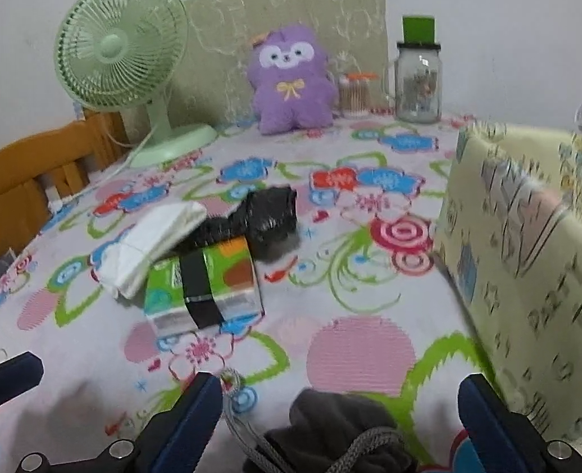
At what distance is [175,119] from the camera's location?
2.229 ft

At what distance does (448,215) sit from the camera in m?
0.190

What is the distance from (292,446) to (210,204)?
286 mm

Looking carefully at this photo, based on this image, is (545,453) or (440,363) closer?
(545,453)

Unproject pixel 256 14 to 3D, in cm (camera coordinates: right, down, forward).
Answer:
(-8.1, -42.8, 56.5)

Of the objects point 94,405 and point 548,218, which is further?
point 94,405

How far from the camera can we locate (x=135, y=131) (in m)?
0.692

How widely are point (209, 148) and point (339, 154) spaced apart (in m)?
0.232

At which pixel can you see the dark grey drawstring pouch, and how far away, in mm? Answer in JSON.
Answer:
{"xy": [342, 462], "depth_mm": 92}

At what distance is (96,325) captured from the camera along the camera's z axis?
0.224m

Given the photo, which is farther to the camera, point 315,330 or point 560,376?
point 315,330

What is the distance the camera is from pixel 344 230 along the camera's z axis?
0.898 feet

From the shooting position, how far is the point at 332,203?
315 millimetres

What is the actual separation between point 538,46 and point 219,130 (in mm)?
696

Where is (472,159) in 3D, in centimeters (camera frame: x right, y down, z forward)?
(8.5, -4.0, 14.7)

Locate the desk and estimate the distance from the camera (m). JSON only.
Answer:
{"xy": [364, 350], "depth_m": 0.173}

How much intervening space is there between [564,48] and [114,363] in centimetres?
93.0

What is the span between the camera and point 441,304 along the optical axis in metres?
0.190

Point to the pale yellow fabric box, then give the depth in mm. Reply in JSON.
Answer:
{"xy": [567, 305], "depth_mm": 81}

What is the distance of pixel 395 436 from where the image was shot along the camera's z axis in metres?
0.100
